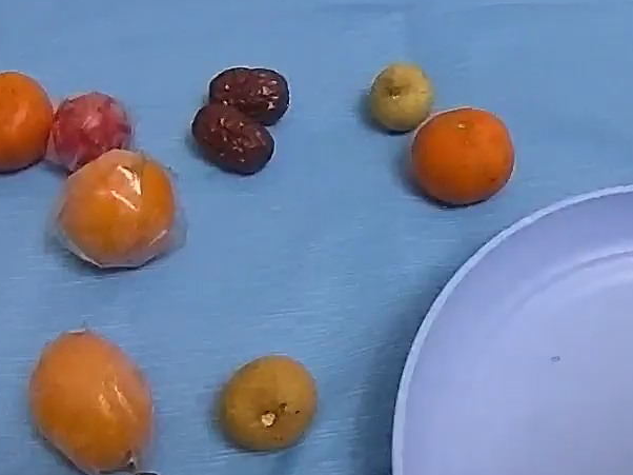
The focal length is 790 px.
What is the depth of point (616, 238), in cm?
25.4
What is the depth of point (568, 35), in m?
0.347
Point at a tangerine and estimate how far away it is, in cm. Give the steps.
Location: (464, 147)
Edge pixels: (410, 156), (513, 156)
Size in pixels = 513 - 410 = 103 px
Actual size ~ 3.7 cm
Distance = focal length * actual size / size in pixels = 790 * 3.7 / 103 = 28.4 cm
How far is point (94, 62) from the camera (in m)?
0.314
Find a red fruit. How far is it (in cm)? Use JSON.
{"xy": [89, 123], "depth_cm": 26.1}
